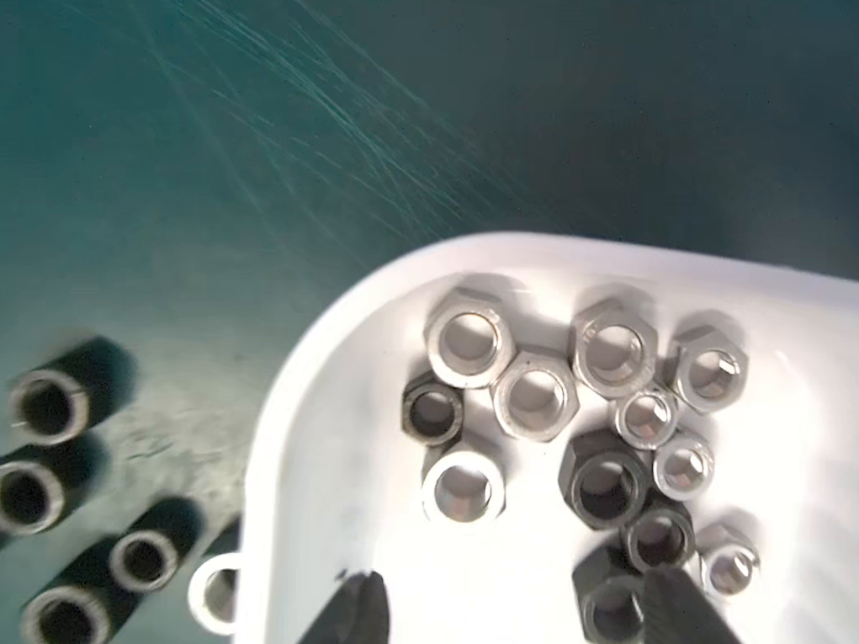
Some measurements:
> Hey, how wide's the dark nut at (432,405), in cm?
1.7
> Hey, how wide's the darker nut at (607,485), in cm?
2.8
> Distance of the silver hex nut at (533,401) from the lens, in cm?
16.6
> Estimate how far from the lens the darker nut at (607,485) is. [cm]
17.2
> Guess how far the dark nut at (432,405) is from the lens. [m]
0.164
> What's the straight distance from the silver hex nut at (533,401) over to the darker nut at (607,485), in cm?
3.4
